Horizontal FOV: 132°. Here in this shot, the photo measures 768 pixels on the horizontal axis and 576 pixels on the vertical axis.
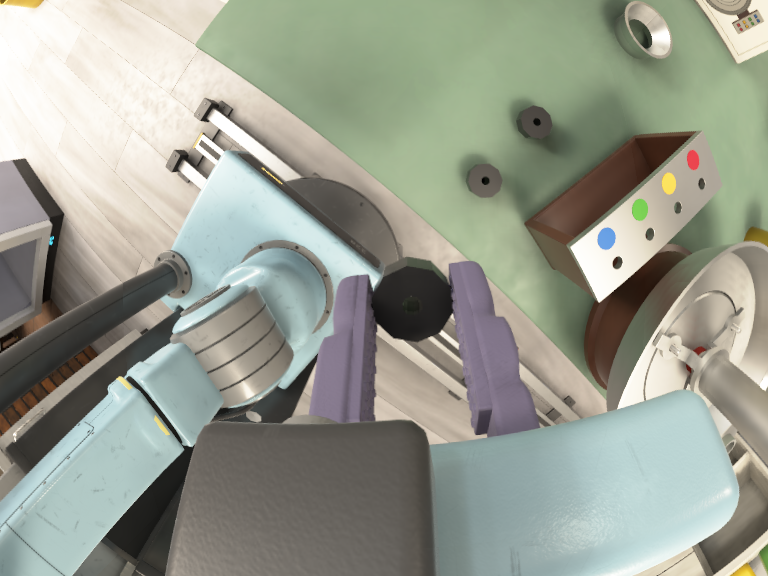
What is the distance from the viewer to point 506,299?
1.04m

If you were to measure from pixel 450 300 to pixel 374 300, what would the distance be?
25 millimetres

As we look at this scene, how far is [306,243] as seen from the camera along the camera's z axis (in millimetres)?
481

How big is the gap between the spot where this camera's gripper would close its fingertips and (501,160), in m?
0.19

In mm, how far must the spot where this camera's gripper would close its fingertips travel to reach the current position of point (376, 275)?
374

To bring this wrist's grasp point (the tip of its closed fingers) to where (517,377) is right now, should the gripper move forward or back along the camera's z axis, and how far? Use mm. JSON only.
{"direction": "back", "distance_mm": 45}

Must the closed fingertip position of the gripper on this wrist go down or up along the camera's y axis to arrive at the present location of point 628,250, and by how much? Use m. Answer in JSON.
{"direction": "up", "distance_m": 0.024}

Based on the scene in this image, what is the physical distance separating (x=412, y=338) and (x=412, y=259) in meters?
0.03

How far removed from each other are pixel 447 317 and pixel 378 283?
2.5 centimetres

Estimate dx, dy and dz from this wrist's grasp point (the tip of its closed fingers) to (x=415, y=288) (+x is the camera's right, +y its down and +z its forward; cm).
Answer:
(1.3, -0.1, -1.4)

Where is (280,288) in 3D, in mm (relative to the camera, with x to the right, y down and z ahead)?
(-129, 1, 401)

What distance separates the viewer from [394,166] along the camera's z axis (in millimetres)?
251

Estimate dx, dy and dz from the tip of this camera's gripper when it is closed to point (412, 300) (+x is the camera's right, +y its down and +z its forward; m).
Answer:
(0.014, 0.004, 0.002)

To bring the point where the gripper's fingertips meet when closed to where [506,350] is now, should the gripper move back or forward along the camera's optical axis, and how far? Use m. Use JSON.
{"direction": "back", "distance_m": 0.040}

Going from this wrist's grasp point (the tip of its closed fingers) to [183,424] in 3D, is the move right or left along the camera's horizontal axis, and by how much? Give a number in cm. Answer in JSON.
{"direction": "left", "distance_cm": 17.4}

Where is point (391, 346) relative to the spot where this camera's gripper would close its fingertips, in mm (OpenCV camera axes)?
(29, 199, 1004)

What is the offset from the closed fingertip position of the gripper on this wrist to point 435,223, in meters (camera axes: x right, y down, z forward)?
(0.045, -0.053, 0.146)

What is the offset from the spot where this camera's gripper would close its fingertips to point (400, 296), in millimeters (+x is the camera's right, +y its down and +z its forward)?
(8, 2, -13)

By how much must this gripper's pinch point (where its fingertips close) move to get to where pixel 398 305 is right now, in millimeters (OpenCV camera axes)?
(8, 5, -11)

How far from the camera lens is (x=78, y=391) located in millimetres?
284
